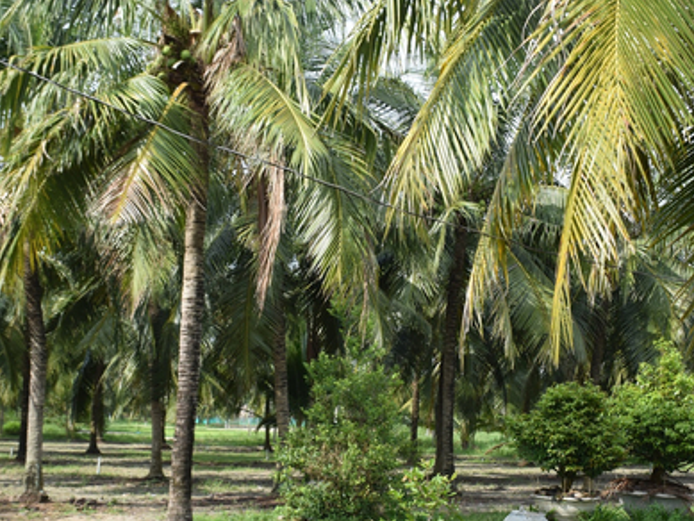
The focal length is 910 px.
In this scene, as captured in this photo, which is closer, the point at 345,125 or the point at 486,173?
the point at 345,125

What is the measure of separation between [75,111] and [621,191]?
308 inches

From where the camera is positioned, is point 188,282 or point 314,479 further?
point 314,479

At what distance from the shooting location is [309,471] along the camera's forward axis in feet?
48.9

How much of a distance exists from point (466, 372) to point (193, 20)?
16.4 m

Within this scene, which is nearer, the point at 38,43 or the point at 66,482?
the point at 38,43

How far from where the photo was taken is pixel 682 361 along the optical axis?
19.4m

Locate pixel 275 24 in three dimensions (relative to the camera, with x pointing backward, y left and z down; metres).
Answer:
(-10.52, 0.81, -2.69)

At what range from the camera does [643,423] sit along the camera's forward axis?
1799 cm

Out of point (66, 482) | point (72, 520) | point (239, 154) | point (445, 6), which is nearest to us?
point (445, 6)

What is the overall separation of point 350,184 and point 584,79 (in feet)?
20.6

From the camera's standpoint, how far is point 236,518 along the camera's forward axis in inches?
575

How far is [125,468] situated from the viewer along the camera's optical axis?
26.9 metres

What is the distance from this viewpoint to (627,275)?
2106cm

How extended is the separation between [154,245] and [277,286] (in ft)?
14.6

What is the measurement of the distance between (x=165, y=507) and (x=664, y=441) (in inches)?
385

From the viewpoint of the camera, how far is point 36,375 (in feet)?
51.7

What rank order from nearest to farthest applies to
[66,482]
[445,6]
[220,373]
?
[445,6] → [66,482] → [220,373]

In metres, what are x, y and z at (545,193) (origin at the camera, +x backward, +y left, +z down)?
(-19.68, -4.29, -1.45)

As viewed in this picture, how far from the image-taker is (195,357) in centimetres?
1181

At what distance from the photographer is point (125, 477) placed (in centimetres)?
2328

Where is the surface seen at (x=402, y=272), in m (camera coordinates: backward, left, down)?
(-20.80, -1.27, 0.27)

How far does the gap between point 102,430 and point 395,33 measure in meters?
44.6
